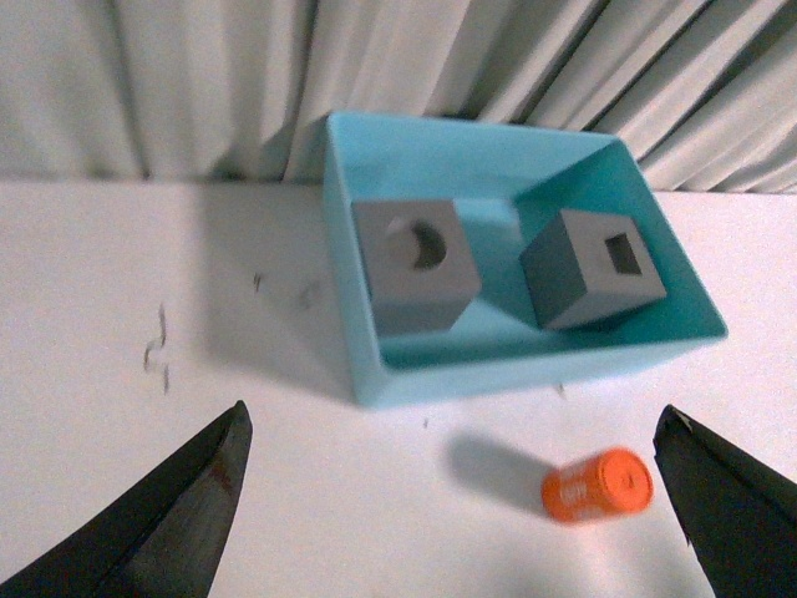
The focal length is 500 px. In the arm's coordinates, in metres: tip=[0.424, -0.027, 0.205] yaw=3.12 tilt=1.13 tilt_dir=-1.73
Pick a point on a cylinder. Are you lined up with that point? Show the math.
Cylinder: pixel (598, 484)
Spot straight below the gripper: (285, 565)
Error right in the picture ≈ 0.203 m
Error up in the picture ≈ 0.051 m
Picture right, in the arm's axes = (cos(yaw), sin(yaw)) = (cos(3.12), sin(3.12)) = (-1.000, 0.022)
Picture up, in the arm's axes = (-sin(yaw), cos(yaw)) = (-0.022, -1.000)
Move = error right × picture right + error up × picture up = 0.203 × (-1.000, 0.022) + 0.051 × (-0.022, -1.000) = (-0.204, -0.047) m
Target = tip + move = (0.424, -0.027) + (-0.204, -0.047) = (0.220, -0.074) m
Distance to move = √((-0.204)² + (-0.047)²) = 0.209 m
Lined up (within 0.02 m)? 0.209 ≥ 0.02, so no
